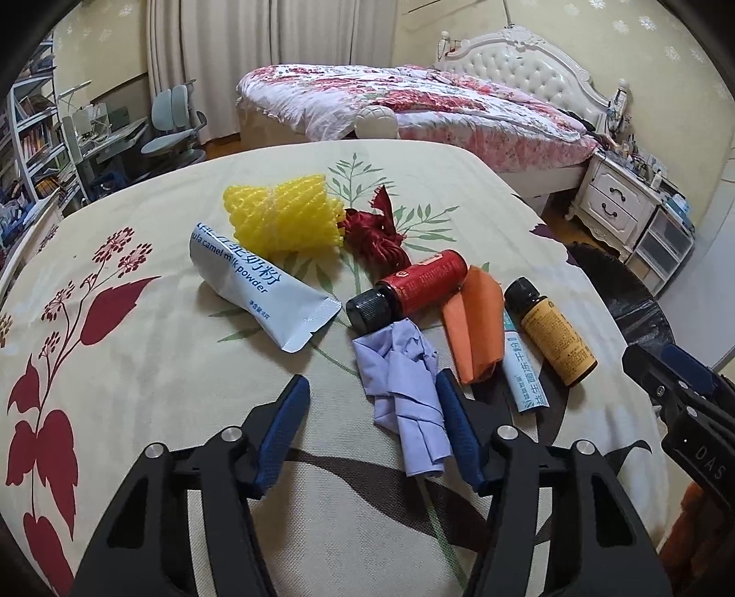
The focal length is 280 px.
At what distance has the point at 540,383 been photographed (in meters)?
0.13

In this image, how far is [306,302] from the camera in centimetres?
14.5

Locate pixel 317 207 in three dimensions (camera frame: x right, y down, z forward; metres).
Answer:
(-0.029, -0.057, 0.149)

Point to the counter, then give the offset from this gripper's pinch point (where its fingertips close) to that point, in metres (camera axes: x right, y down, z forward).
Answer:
(137,367), offset (-0.133, -0.001, -0.012)

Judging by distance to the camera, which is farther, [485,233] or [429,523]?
[485,233]

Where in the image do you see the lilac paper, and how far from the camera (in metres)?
(404, 381), 0.106 metres

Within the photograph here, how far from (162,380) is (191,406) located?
0.085ft

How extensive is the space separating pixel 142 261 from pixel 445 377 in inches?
9.30

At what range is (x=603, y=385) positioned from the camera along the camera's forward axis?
13.1cm

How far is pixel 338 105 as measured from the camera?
535mm

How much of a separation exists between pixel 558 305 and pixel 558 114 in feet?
5.80

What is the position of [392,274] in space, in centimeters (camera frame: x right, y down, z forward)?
(1.2, -1.8, 14.4)

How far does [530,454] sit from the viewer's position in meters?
0.06

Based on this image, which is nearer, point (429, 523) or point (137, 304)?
point (429, 523)

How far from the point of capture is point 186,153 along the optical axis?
1.76 meters

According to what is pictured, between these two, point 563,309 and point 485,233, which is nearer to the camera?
point 563,309

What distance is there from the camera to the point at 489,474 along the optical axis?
0.06 metres

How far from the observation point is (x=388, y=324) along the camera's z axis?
13.6 cm

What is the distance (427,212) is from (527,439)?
0.20 m
